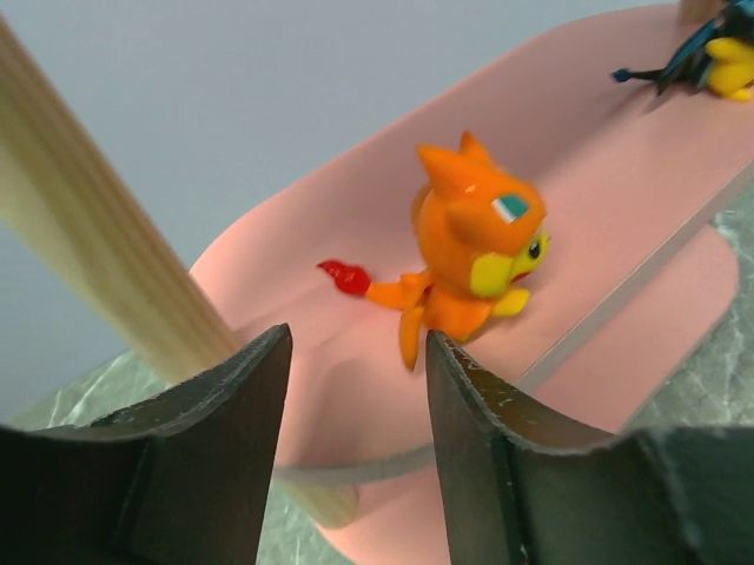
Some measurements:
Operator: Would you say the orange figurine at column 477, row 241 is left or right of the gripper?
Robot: Right
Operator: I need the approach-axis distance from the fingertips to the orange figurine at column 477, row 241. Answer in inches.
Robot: Roughly 0.6 in
